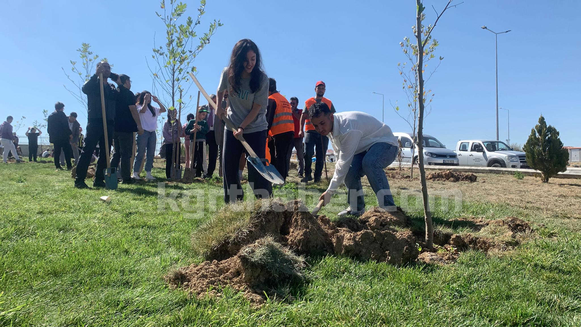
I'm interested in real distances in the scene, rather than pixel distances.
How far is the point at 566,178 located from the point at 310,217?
33.6 feet

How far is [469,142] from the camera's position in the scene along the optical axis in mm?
15852

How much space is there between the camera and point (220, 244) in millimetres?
2439

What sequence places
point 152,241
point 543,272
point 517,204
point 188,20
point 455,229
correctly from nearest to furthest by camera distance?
point 543,272, point 152,241, point 455,229, point 517,204, point 188,20

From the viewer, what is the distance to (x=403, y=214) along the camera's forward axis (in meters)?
3.81

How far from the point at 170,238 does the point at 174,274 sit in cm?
89

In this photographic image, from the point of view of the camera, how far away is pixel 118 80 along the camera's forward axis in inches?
259

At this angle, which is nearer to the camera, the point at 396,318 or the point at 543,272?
the point at 396,318

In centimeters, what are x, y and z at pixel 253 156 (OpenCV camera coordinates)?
(-38, -7, 349)

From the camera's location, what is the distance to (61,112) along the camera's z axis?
9969 mm

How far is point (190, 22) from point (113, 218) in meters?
6.12

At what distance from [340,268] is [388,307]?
22.5 inches

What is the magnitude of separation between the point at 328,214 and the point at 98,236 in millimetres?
2421

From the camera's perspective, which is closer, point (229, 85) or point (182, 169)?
point (229, 85)

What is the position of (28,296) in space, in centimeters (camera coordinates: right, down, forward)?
(-135, 69, 174)

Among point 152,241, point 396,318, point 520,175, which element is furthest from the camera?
point 520,175

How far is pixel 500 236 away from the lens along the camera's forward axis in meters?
3.08

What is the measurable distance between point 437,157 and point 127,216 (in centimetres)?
1412

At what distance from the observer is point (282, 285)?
2.09m

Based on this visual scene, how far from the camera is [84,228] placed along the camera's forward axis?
10.1 ft

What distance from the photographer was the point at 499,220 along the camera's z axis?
11.6 feet

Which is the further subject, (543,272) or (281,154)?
(281,154)

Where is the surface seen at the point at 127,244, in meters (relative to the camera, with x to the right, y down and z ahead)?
(-1.30, 0.64, 2.68)
